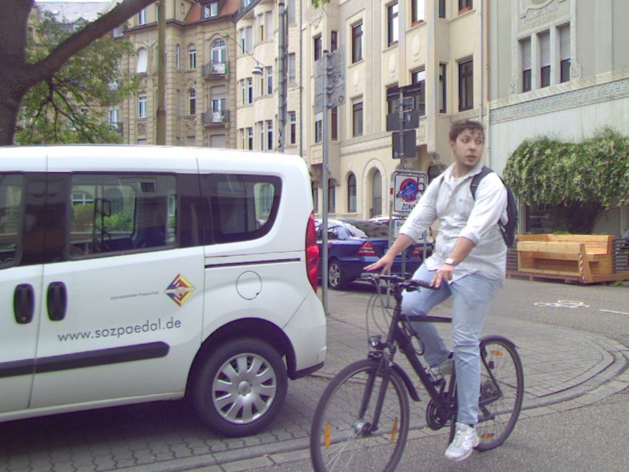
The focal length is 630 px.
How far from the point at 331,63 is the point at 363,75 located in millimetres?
22864

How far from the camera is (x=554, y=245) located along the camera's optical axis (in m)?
14.8

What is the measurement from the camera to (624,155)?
54.0 ft

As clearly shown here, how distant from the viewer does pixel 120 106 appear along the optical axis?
179 ft

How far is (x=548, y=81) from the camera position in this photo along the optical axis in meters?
20.0

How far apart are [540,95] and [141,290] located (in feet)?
62.6

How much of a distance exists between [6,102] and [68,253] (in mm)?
8490

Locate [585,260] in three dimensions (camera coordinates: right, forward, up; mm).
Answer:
(6424, 14904, -544)

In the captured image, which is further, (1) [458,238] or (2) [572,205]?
(2) [572,205]

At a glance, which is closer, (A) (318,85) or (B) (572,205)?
(A) (318,85)

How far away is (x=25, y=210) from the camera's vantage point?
3642 mm

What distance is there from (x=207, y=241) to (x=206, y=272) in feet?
0.62

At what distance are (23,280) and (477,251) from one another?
8.33 ft

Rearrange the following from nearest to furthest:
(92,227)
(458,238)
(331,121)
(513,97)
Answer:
(92,227), (458,238), (513,97), (331,121)

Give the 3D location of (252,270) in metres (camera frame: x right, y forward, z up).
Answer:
(-0.40, 4.14, -0.21)

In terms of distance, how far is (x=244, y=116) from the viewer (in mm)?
45158

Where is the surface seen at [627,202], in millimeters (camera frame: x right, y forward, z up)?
(9033, 18044, 932)

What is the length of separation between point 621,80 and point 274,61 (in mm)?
14623

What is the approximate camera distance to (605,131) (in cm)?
1791

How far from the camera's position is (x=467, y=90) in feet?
81.6

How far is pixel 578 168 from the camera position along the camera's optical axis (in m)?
17.4

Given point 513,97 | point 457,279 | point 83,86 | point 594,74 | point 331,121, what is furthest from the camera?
point 331,121
